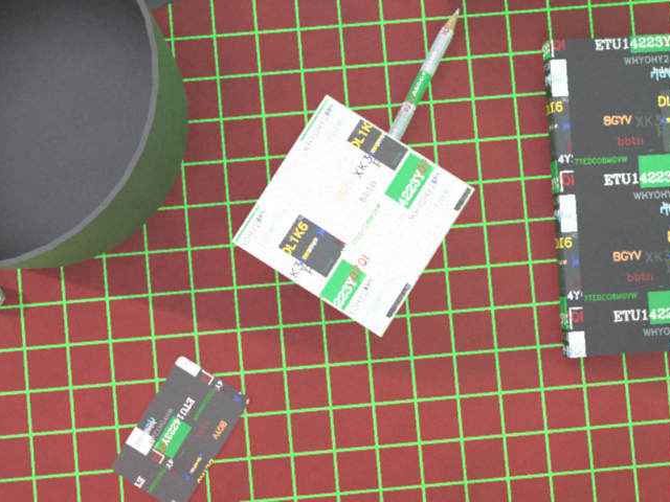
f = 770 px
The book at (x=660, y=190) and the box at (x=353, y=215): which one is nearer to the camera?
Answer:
Should be the box.
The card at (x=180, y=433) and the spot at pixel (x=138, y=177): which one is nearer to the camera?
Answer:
Should be the spot at pixel (x=138, y=177).
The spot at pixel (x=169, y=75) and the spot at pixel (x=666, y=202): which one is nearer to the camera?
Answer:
Should be the spot at pixel (x=169, y=75).
